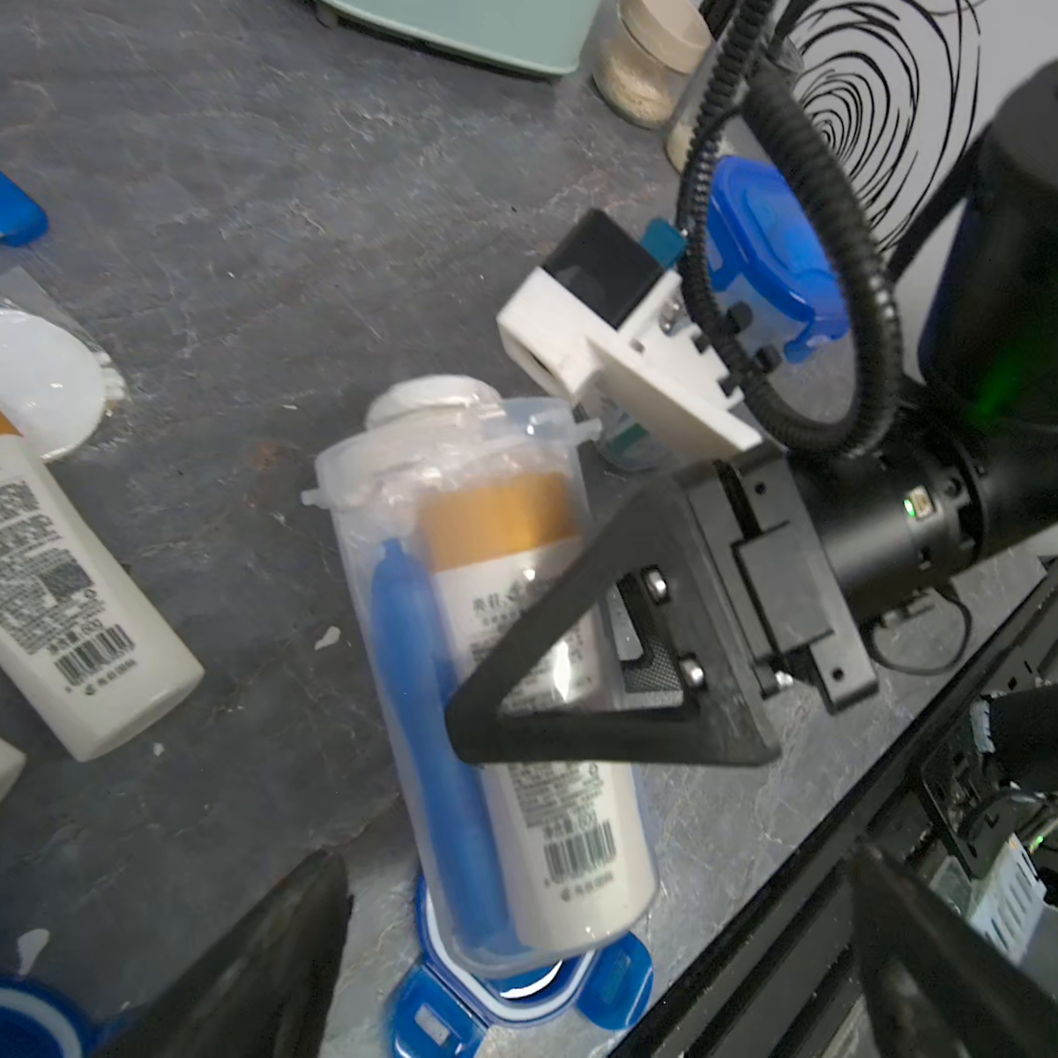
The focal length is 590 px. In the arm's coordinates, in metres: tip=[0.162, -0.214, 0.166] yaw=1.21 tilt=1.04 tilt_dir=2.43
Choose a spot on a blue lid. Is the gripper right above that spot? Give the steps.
Blue lid: pixel (449, 1007)
Where the gripper would land: (441, 865)
Gap right in the image ≈ 0.032 m
Gap up in the image ≈ -0.042 m
Image right, in the arm's axes = (cos(yaw), sin(yaw)) = (cos(1.21), sin(1.21)) = (0.353, 0.936)
Image up, in the arm's axes = (-sin(yaw), cos(yaw)) = (-0.936, 0.353)
Move = gap right × image right + gap up × image up = 0.032 × (0.353, 0.936) + (-0.042) × (-0.936, 0.353) = (0.051, 0.015) m
New position = tip + move = (0.162, -0.214) + (0.051, 0.015) = (0.213, -0.199) m
Distance to move = √(0.051² + 0.015²) = 0.053 m
Lined up (within 0.02 m)? 0.053 ≥ 0.02, so no
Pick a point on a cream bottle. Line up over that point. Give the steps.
Cream bottle: pixel (577, 843)
Where the gripper would land: (441, 865)
Gap right in the image ≈ 0.029 m
Gap up in the image ≈ 0.006 m
Image right, in the arm's axes = (cos(yaw), sin(yaw)) = (cos(1.21), sin(1.21)) = (0.353, 0.936)
Image up, in the arm's axes = (-sin(yaw), cos(yaw)) = (-0.936, 0.353)
Move = gap right × image right + gap up × image up = 0.029 × (0.353, 0.936) + 0.006 × (-0.936, 0.353) = (0.005, 0.029) m
New position = tip + move = (0.162, -0.214) + (0.005, 0.029) = (0.167, -0.185) m
Distance to move = √(0.005² + 0.029²) = 0.029 m
Already lined up (within 0.02 m)? 0.029 ≥ 0.02, so no
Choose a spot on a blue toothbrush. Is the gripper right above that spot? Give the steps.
Blue toothbrush: pixel (431, 697)
Where the gripper would land: (441, 865)
Gap right in the image ≈ -0.011 m
Gap up in the image ≈ 0.038 m
Image right, in the arm's axes = (cos(yaw), sin(yaw)) = (cos(1.21), sin(1.21)) = (0.353, 0.936)
Image up, in the arm's axes = (-sin(yaw), cos(yaw)) = (-0.936, 0.353)
Move = gap right × image right + gap up × image up = -0.011 × (0.353, 0.936) + 0.038 × (-0.936, 0.353) = (-0.039, 0.003) m
New position = tip + move = (0.162, -0.214) + (-0.039, 0.003) = (0.123, -0.211) m
Distance to move = √((-0.039)² + 0.003²) = 0.039 m
Lined up (within 0.02 m)? 0.039 ≥ 0.02, so no
